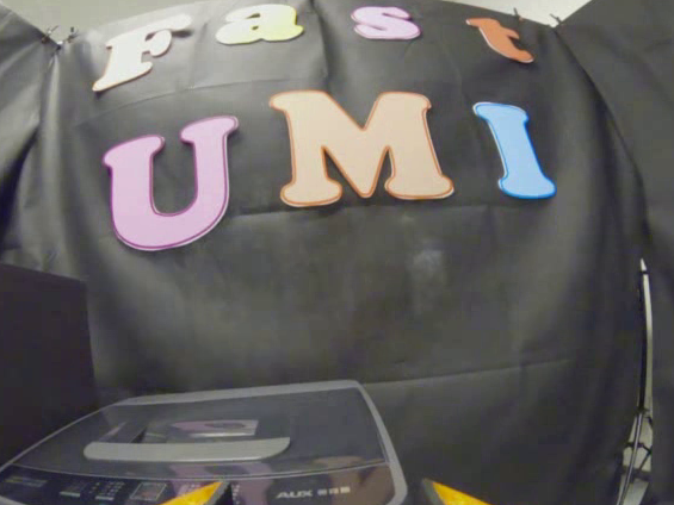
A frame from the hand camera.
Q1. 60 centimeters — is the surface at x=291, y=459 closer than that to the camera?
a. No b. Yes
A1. b

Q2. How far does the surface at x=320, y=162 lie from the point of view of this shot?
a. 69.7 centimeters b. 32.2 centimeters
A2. a

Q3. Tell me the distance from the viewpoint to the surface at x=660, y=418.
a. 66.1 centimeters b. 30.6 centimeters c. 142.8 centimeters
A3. a

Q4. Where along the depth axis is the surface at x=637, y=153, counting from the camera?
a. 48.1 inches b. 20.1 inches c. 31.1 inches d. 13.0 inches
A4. c

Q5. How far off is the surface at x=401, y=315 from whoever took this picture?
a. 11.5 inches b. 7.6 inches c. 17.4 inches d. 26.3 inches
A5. d

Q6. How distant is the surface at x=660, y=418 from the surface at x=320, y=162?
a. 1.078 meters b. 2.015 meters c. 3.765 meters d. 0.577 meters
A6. a

